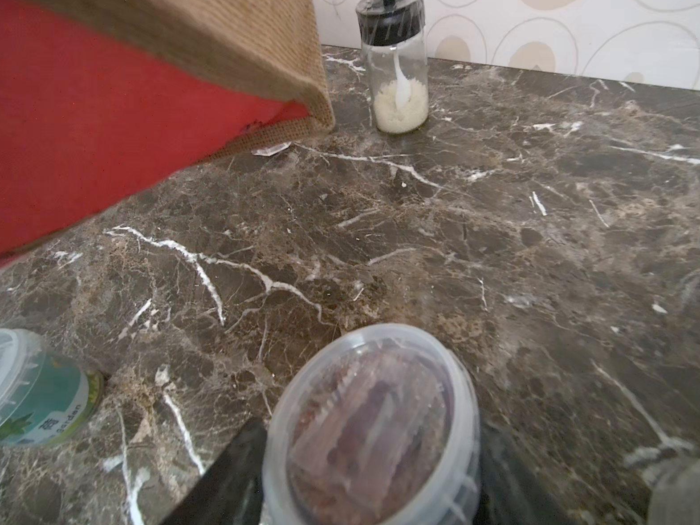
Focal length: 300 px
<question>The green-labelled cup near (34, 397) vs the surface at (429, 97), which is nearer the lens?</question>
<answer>Comparing the green-labelled cup near (34, 397) with the surface at (429, 97), the nearer to the camera is the green-labelled cup near (34, 397).</answer>
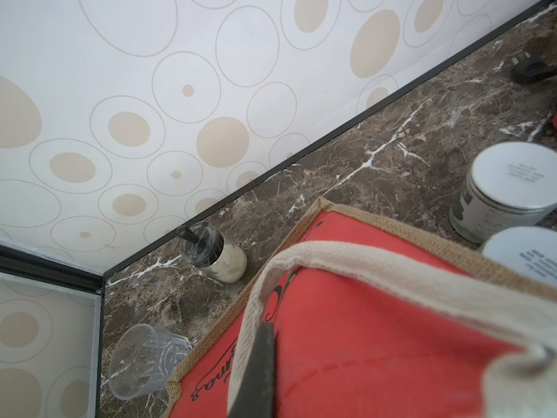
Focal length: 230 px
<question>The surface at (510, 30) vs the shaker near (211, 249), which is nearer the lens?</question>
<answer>Comparing the surface at (510, 30) with the shaker near (211, 249), the nearer to the camera is the shaker near (211, 249).</answer>
